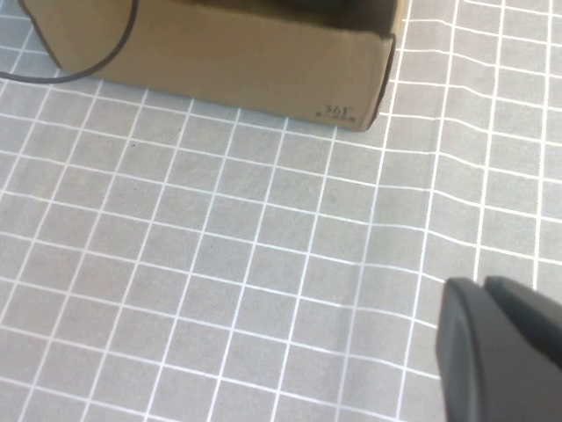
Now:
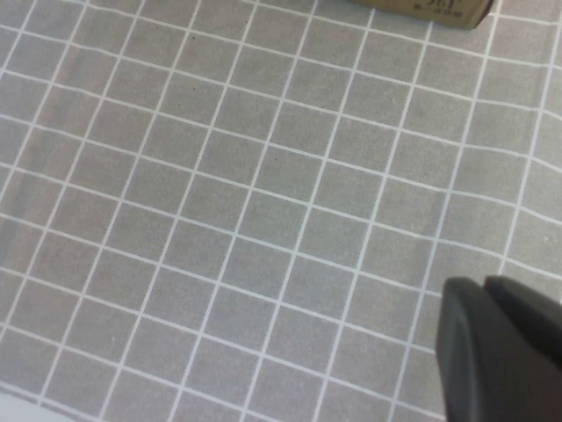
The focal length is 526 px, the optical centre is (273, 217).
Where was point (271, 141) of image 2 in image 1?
[206, 230]
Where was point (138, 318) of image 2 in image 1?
[86, 405]
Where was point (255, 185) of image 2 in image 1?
[194, 271]
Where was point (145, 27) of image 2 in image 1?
[89, 138]
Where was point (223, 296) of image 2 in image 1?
[167, 377]
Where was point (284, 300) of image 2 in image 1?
[224, 375]
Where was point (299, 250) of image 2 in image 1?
[236, 326]
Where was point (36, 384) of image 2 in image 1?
out of view
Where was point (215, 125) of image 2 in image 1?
[155, 219]
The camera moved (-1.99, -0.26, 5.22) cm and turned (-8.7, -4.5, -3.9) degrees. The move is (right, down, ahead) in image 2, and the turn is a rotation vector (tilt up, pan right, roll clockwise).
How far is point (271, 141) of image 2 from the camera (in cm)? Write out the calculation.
Same point in image 1: (206, 230)
Lens distortion: small
With the camera's turn undone = (206, 230) rotated by (8.7, 4.5, 3.9) degrees = (249, 147)
Disparity in x = 249 − 271 = -22 px
Pixels from centre = 249 − 273 = -24 px
Depth = (focal length × move right − pixels from centre × move ahead) ÷ disparity = (526 × (-1.99) − (-24) × 5.22) ÷ (-22) = (-1046.74 − (-125.28)) ÷ (-22) = -921.46 ÷ (-22) = 41.9 cm
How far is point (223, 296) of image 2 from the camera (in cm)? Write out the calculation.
Same point in image 1: (167, 377)
Lens distortion: small
With the camera's turn undone = (167, 377) rotated by (8.7, 4.5, 3.9) degrees = (205, 286)
Disparity in x = 205 − 223 = -18 px
Pixels from centre = 205 − 273 = -68 px
Depth = (focal length × move right − pixels from centre × move ahead) ÷ disparity = (526 × (-1.99) − (-68) × 5.22) ÷ (-18) = (-1046.74 − (-354.96)) ÷ (-18) = -691.78 ÷ (-18) = 38.4 cm
